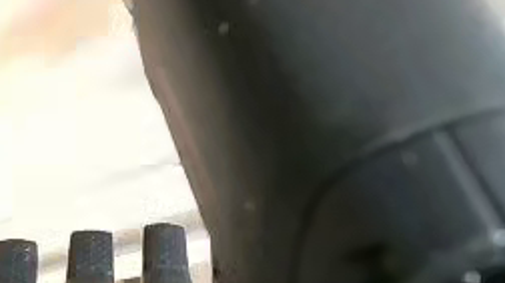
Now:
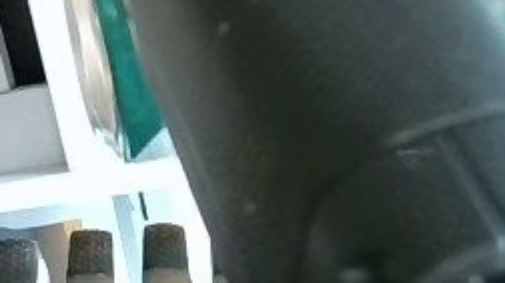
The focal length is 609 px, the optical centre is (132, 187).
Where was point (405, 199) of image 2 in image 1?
on the gripper
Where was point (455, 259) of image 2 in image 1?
on the gripper
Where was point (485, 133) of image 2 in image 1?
on the gripper
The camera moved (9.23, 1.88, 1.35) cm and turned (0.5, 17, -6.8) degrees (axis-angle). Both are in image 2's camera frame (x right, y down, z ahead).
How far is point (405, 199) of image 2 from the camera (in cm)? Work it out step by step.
Match in image 1: it moves with the camera, so can't triangulate
Depth ~ 4.6 cm
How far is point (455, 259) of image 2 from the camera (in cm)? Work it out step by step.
Match in image 1: it moves with the camera, so can't triangulate
Depth ~ 4.5 cm
